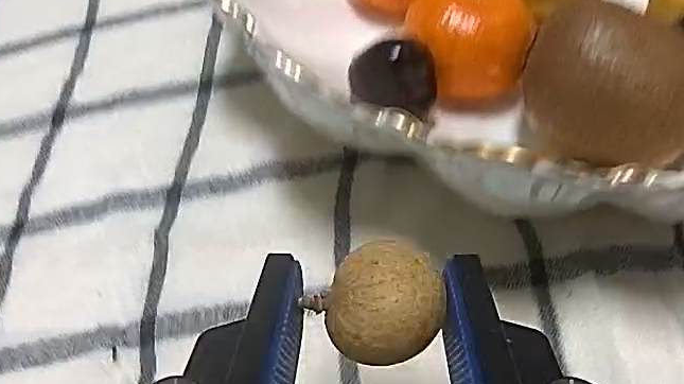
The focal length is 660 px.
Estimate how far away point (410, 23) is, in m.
0.223
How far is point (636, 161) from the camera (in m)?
0.192
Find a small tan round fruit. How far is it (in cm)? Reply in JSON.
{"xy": [384, 301], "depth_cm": 11.2}
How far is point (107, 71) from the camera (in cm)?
26.0
